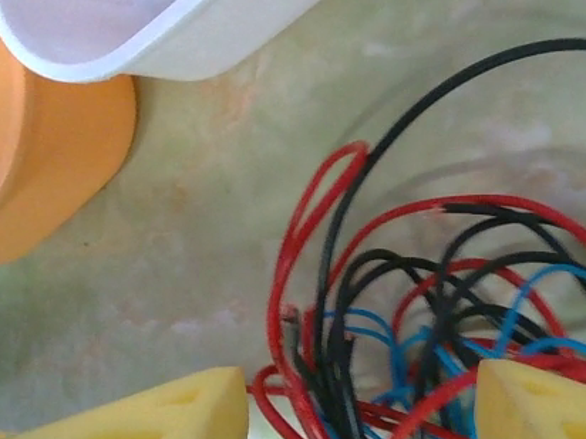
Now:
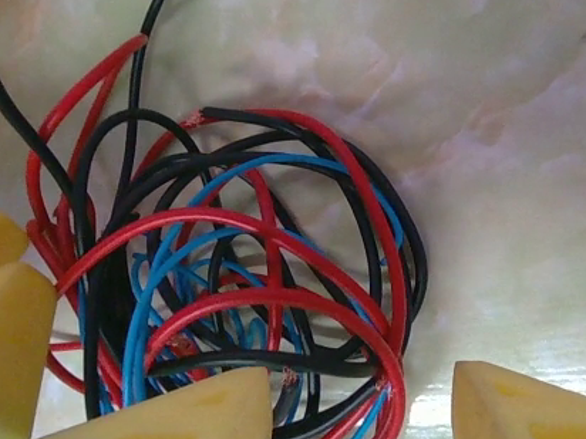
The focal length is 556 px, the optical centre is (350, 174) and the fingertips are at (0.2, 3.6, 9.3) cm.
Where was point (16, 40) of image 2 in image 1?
[221, 120]
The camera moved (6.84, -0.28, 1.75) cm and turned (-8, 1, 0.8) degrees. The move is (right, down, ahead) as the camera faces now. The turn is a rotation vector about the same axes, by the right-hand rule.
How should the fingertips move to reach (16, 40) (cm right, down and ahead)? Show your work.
Same point in image 1: (221, 120)
Lens distortion: small
Corrected for the turn = (221, 120) rotated by (8, -1, -0.8) degrees = (206, 42)
Disparity in x = 206 - 16 = 190 px
Pixels from centre = 206 - 350 = -144 px
Depth = (focal length × move right - pixels from centre × move ahead) / disparity = (556 × 6.84 - (-144) × 1.75) / 190 = (3803.04 - (-252)) / 190 = 4055.04 / 190 = 21.3 cm
Right of the camera ≈ -13.0 cm
Down from the camera ≈ -5.2 cm
Offset = (right, down, depth) - fingertips = (-13.0, -5.2, 21.3) - (0.2, 3.6, 9.3) = (-13.2, -8.8, 12.0) cm
Between the fingers? no
